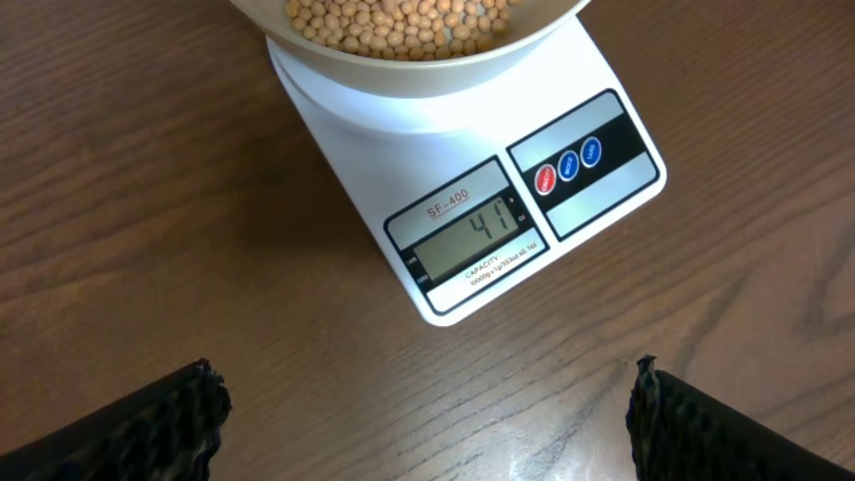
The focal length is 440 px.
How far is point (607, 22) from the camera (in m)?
0.25
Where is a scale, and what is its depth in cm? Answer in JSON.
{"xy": [490, 171], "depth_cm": 21.7}
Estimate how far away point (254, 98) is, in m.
0.24
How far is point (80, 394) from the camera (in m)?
0.21
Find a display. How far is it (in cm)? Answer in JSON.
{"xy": [478, 231], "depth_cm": 21.6}
